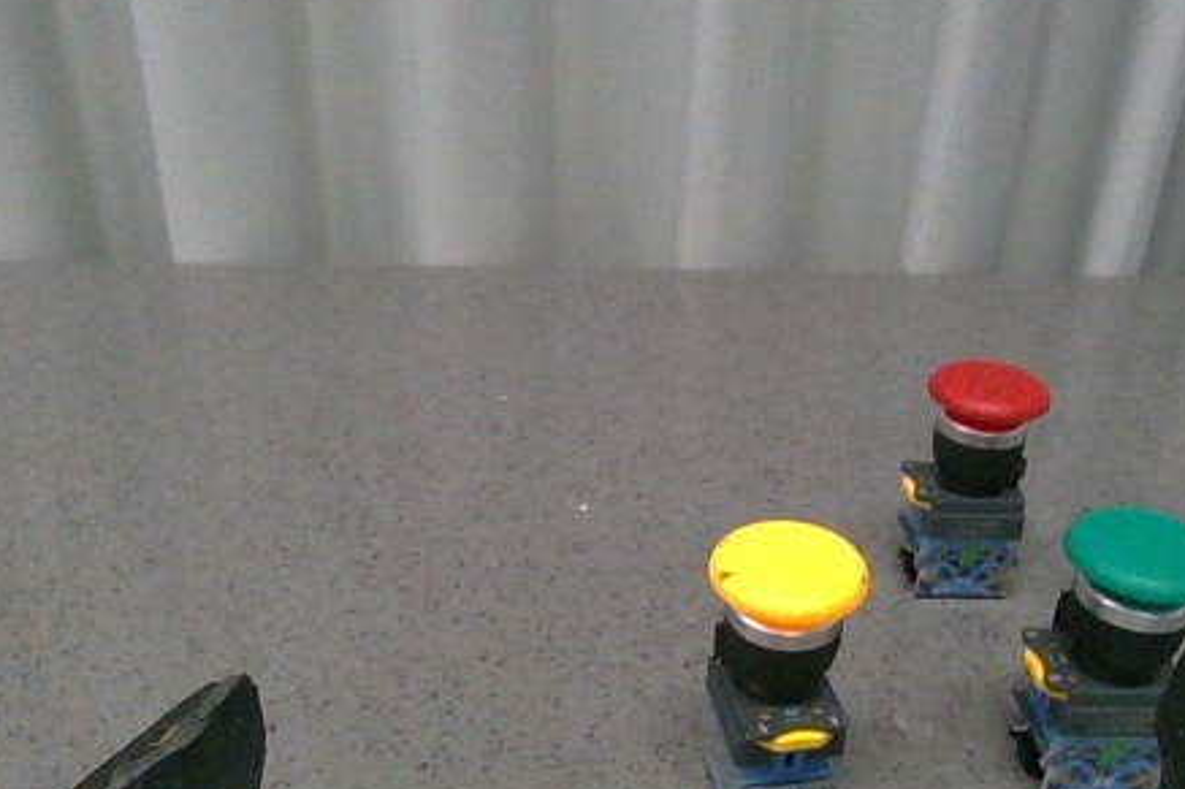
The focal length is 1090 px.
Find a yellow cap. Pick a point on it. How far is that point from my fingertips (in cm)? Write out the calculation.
Where the fingertips would meet: at (687, 702), depth ~ 10.2 cm
Yellow cap: at (795, 578), depth ~ 25.9 cm
Forward = object depth - fingertip depth = 25.9 - 10.2 = 15.7 cm
Right of the fingertips ~ 4.0 cm
Down from the fingertips ~ 0.4 cm
Total distance = sqrt(forward**2 + right**2 + down**2) = sqrt(15.7**2 + 4.0**2 + 0.4**2) = 16.2 cm
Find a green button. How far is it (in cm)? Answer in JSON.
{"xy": [1140, 554], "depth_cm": 27.0}
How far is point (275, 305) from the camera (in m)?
0.628
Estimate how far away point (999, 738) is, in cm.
31.7
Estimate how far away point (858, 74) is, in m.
0.639
